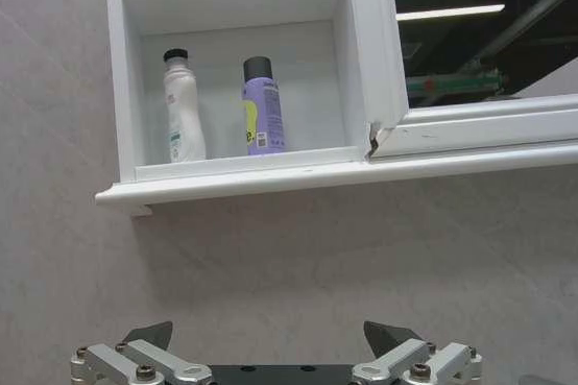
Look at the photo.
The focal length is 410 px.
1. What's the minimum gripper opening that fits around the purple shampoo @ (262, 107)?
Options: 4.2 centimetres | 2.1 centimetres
4.2 centimetres
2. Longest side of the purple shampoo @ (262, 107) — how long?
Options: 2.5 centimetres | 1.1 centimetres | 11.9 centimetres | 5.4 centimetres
11.9 centimetres
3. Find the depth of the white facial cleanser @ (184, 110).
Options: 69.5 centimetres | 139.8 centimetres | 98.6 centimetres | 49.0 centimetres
49.0 centimetres
